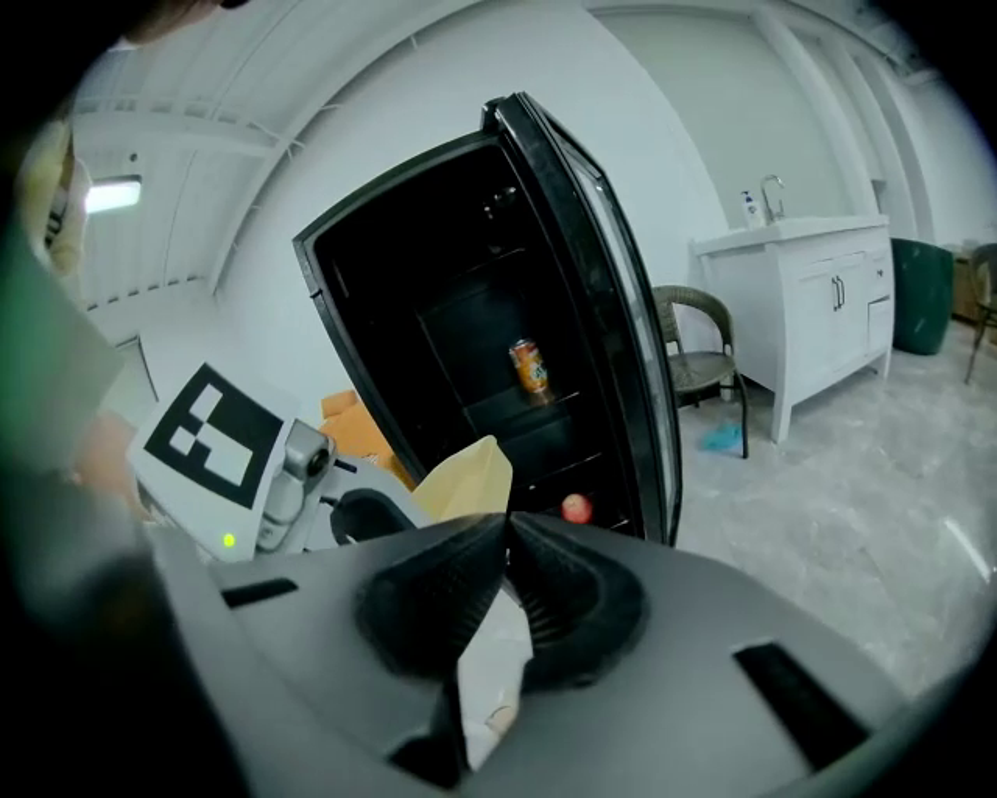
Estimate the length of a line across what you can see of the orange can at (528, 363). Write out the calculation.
Actual span ~ 12.4 cm
Opposite edges: (519, 340), (540, 392)
Span in pixels = sqrt((540 - 519)**2 + (392 - 340)**2) = 56 px
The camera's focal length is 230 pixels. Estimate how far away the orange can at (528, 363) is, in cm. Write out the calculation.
Distance from the camera = focal length * actual span / span in pixels = 230 * 12.4 / 56 = 50.9 cm
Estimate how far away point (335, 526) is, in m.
0.11
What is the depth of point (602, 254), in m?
0.24
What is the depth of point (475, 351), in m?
0.63
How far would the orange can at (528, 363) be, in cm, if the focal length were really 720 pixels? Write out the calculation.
Distance from the camera = focal length * actual span / span in pixels = 720 * 12.4 / 56 = 159.4 cm
